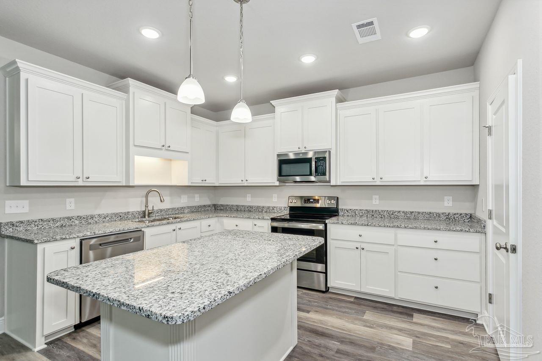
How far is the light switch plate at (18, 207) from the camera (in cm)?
250.8
